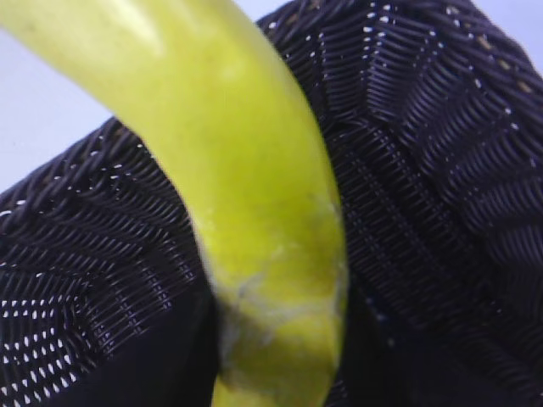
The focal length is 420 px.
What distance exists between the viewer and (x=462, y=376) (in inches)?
2.77

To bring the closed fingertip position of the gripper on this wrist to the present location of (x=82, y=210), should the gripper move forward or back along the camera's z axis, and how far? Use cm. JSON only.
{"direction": "forward", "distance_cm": 8.7}

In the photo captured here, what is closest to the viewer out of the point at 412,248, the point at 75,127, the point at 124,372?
the point at 124,372

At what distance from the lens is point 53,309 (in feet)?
0.871

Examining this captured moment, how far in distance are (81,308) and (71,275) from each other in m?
0.030

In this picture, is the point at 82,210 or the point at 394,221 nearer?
the point at 82,210

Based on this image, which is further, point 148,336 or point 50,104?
point 50,104

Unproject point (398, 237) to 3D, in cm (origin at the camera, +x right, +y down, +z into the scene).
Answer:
(7.3, 2.7, 24.5)

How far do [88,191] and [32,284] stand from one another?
0.283 ft

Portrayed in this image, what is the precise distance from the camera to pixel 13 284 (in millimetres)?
231

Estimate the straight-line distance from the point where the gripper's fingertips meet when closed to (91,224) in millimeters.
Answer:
141

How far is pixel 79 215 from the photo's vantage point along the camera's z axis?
0.209 meters

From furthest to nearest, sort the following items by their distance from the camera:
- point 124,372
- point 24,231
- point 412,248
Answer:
point 412,248
point 24,231
point 124,372

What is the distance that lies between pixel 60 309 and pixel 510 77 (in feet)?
0.911

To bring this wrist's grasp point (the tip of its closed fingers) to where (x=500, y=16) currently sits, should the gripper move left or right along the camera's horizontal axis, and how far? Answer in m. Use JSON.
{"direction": "right", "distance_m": 0.136}

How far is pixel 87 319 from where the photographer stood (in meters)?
0.274

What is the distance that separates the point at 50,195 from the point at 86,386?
0.141 m

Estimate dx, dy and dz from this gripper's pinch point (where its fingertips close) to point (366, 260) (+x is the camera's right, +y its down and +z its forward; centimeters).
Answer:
(5.3, 0.9, 12.7)

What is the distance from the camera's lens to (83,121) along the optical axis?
297 millimetres

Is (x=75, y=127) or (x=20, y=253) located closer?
(x=20, y=253)

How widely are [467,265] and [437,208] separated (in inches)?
1.40

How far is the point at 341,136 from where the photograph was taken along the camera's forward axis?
0.257m

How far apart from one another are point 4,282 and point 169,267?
89mm

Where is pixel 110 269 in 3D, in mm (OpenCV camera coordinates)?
(-107, 51, 274)

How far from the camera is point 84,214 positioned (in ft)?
0.689

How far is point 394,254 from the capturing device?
9.62 inches

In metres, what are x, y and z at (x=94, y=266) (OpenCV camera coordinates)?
(-0.112, 0.047, 0.262)
